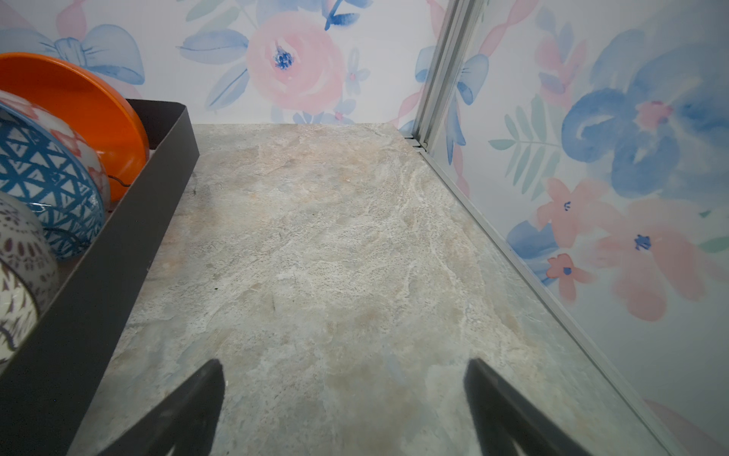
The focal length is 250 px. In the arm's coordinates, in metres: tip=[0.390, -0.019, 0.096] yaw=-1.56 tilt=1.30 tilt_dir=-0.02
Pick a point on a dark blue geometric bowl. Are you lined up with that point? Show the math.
Dark blue geometric bowl: pixel (44, 176)
Going straight down, the gripper lands at: (326, 433)
Error right in the picture ~ -0.179 m
Error up in the picture ~ 0.098 m
Picture right, in the arm's axes = (cos(yaw), sin(yaw)) = (cos(-1.56), sin(-1.56)) = (0.011, -1.000)
Picture up, in the arm's axes = (-sin(yaw), cos(yaw)) = (1.000, 0.011)
Move = error right * picture right + error up * picture up = -0.179 * (0.011, -1.000) + 0.098 * (1.000, 0.011) = (0.096, 0.180) m
Goal = tip + move = (0.390, -0.019) + (0.096, 0.180) = (0.486, 0.161) m
Distance to move = sqrt(0.096**2 + 0.180**2) = 0.204 m
Lined up (within 0.02 m)? 0.204 >= 0.02, so no
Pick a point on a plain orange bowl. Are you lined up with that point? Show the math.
Plain orange bowl: pixel (49, 81)
Going straight down, the gripper lands at: (326, 433)
Error right in the picture ~ -0.233 m
Error up in the picture ~ 0.187 m
Picture right, in the arm's axes = (cos(yaw), sin(yaw)) = (cos(-1.56), sin(-1.56)) = (0.011, -1.000)
Picture up, in the arm's axes = (-sin(yaw), cos(yaw)) = (1.000, 0.011)
Move = error right * picture right + error up * picture up = -0.233 * (0.011, -1.000) + 0.187 * (1.000, 0.011) = (0.184, 0.235) m
Goal = tip + move = (0.390, -0.019) + (0.184, 0.235) = (0.574, 0.216) m
Distance to move = sqrt(0.184**2 + 0.235**2) = 0.298 m
Lined up (within 0.02 m)? 0.298 >= 0.02, so no
